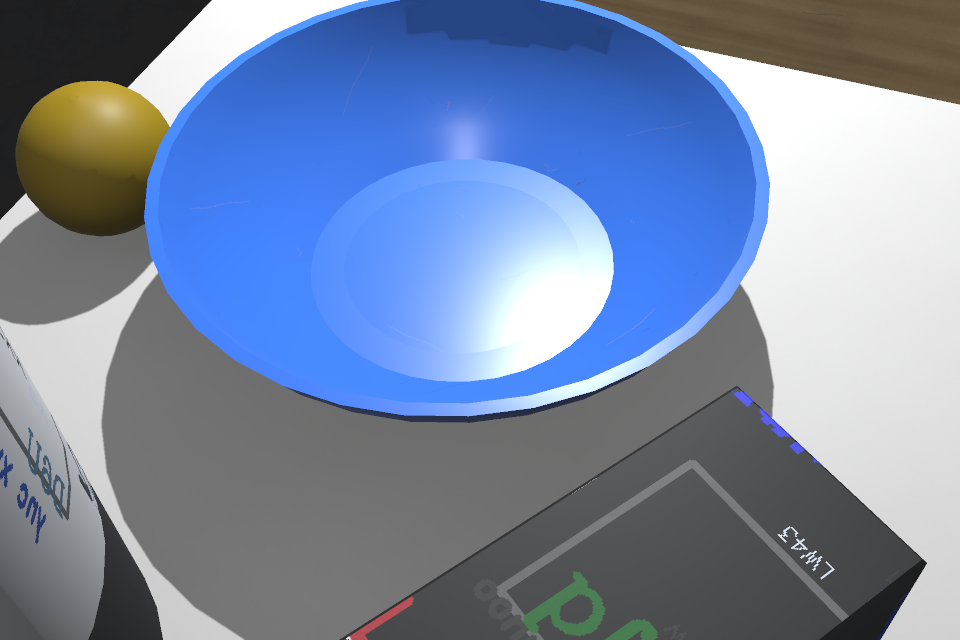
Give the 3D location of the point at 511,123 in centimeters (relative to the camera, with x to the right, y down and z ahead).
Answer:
(0.9, -5.4, 30.0)

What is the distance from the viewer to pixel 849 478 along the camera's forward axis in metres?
0.236

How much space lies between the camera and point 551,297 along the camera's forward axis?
267 mm

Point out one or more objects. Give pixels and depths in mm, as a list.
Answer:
- bowl (457, 205): 289 mm

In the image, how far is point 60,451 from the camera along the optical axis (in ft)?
0.565

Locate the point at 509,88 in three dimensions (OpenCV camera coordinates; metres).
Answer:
(0.008, -0.064, 0.300)

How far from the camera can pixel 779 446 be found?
19.4 cm

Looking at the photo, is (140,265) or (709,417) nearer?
(709,417)

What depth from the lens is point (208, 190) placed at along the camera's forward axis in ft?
0.869

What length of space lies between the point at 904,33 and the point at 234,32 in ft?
0.937

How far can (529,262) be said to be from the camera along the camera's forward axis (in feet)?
0.902

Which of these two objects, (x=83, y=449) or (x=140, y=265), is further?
(x=140, y=265)

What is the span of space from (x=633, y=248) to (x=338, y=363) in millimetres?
80

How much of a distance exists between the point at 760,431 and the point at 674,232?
8.1 cm

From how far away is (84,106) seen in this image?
264 millimetres

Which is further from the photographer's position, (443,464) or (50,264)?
(50,264)

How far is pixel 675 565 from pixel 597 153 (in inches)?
5.50

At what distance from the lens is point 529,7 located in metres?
0.293
